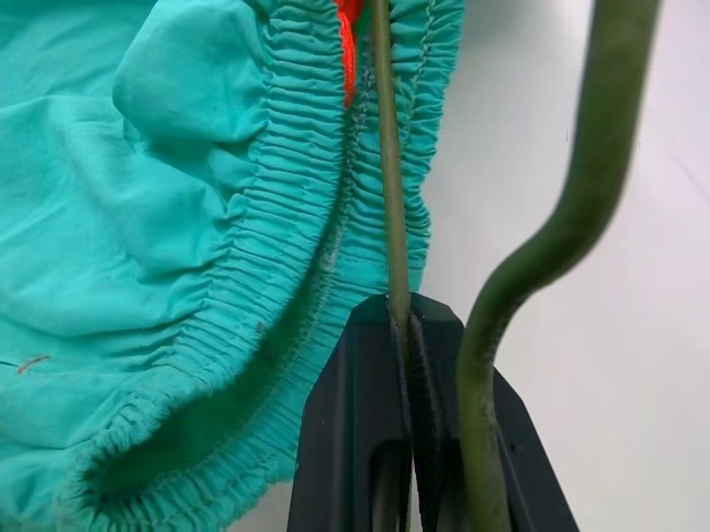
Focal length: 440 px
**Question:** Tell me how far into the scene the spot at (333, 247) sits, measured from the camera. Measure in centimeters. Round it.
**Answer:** 10 cm

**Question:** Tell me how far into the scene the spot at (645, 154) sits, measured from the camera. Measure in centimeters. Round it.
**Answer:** 24 cm

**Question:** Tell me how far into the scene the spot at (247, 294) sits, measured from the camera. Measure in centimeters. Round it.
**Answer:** 10 cm

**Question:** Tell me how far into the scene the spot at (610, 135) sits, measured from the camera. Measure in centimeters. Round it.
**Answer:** 4 cm

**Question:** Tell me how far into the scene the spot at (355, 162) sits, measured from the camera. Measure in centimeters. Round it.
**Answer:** 10 cm

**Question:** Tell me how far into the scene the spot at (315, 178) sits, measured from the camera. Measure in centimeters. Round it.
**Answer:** 10 cm

